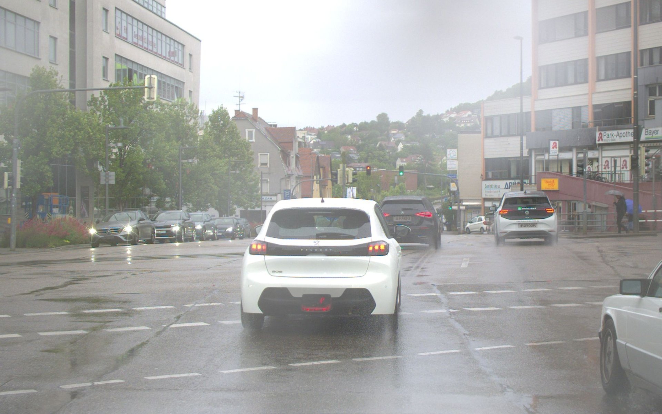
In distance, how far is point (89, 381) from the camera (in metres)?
9.51

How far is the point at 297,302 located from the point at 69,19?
67404mm

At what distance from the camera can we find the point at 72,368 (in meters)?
10.3

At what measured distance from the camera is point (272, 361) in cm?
1166

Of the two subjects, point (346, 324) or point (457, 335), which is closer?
point (346, 324)

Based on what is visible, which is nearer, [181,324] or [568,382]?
[568,382]

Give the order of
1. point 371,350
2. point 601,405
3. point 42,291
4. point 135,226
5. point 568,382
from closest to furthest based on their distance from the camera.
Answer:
point 601,405
point 568,382
point 371,350
point 42,291
point 135,226

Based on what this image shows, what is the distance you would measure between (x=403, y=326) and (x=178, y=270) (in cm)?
1224

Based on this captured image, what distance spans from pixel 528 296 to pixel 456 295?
1054 mm

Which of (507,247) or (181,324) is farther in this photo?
(507,247)

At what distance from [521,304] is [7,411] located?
936cm

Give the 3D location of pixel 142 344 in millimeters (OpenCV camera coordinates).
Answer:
(-1856, 1403, 11790)

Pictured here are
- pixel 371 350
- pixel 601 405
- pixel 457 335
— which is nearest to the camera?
pixel 601 405

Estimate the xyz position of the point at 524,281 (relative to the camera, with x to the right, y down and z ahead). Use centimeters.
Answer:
(333, 133, 2012)

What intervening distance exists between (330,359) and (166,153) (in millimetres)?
69214

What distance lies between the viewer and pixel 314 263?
1177cm

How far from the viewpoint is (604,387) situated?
933cm

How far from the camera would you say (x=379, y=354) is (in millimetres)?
11422

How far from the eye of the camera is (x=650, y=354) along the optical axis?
785cm

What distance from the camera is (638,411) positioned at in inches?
329

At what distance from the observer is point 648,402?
832cm

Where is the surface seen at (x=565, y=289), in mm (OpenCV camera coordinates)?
(3719, 1352, 18563)

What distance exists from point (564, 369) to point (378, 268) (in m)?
2.29
